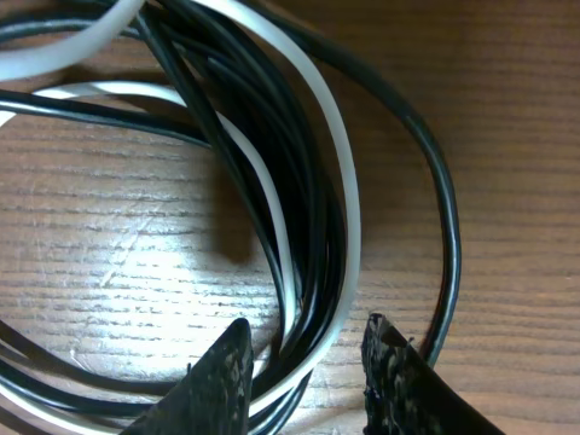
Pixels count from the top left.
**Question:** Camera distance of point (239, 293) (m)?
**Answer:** 0.121

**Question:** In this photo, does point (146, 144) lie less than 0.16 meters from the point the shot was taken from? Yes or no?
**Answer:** yes

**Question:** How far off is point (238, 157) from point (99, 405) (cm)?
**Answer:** 9.1

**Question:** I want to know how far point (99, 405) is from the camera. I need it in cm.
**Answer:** 12.6

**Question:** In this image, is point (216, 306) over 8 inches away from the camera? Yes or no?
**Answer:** no

